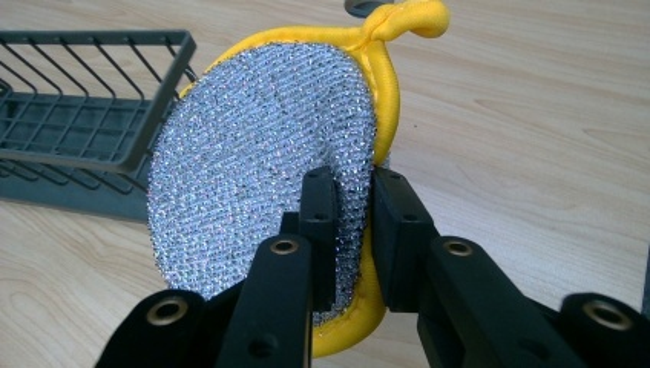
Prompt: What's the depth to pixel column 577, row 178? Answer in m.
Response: 0.222 metres.

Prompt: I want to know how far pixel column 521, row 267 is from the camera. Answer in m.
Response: 0.203 metres.

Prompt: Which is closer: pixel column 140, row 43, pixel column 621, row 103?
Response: Pixel column 140, row 43.

